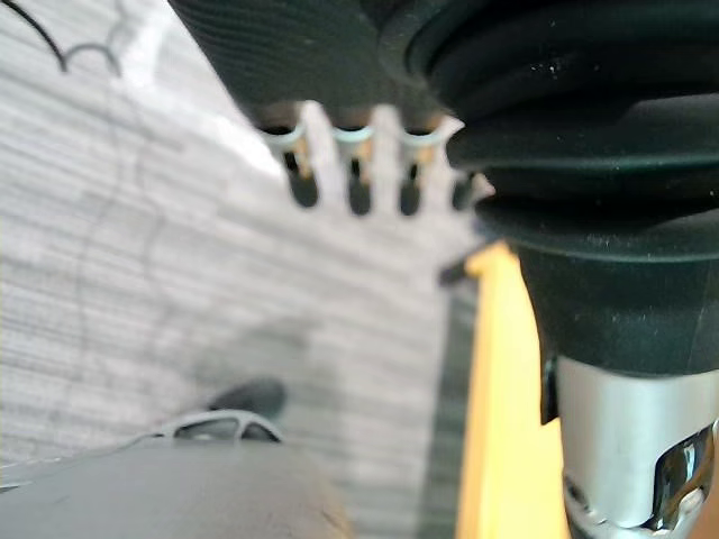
What depth does the camera see pixel (x=217, y=32) at in inches?
Answer:
3.0 inches
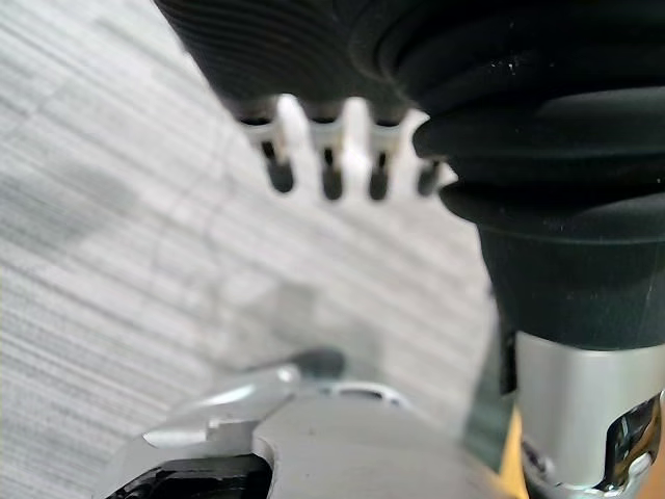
What depth does the camera see pixel (x=113, y=22) at in inches?
Answer:
21.6 inches
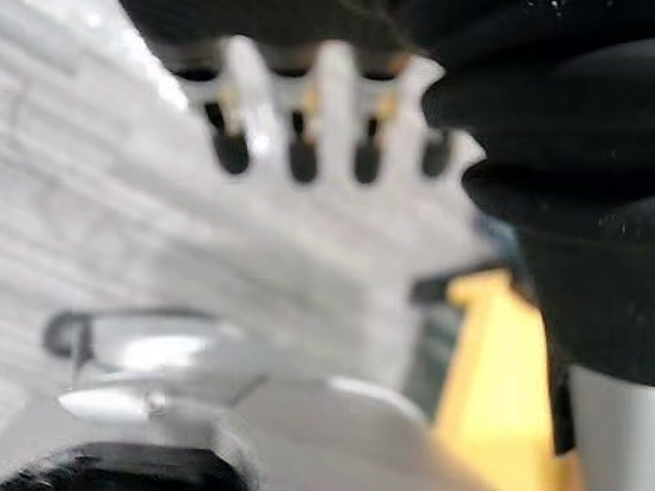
What depth does the camera see pixel (x=61, y=189) at in inches?
Answer:
18.8 inches
